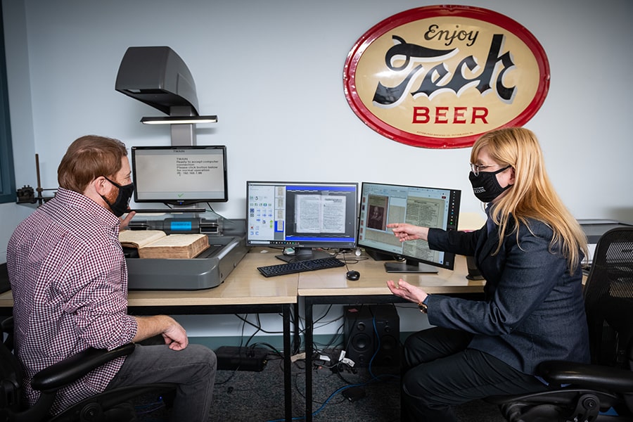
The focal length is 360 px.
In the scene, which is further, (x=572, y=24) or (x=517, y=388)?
(x=572, y=24)

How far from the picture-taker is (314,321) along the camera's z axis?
2488mm

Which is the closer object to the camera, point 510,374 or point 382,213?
point 510,374

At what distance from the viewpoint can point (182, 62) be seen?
192 cm

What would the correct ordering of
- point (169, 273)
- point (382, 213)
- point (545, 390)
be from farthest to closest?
point (382, 213)
point (169, 273)
point (545, 390)

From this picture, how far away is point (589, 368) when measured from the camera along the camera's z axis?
1.09 m

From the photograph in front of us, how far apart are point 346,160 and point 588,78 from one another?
5.41 feet

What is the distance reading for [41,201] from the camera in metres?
2.17

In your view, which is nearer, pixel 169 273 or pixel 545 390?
pixel 545 390

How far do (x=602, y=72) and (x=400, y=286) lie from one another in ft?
7.13

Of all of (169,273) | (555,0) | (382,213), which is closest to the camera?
(169,273)

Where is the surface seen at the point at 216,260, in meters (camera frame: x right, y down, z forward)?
(-0.41, 0.21, 1.52)

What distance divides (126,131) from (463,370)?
87.8 inches

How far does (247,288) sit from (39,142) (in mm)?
1729

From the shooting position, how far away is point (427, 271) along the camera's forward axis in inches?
71.2

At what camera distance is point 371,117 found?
2.29 metres

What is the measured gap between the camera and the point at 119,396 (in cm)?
116

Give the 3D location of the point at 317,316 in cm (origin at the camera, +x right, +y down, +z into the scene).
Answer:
(1, 72, 248)

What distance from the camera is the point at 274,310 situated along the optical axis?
4.92ft

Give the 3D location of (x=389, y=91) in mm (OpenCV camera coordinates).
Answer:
(458, -743, 2273)

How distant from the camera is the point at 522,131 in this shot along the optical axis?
131 centimetres

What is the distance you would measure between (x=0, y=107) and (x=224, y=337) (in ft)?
6.15

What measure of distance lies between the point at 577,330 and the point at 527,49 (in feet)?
5.97
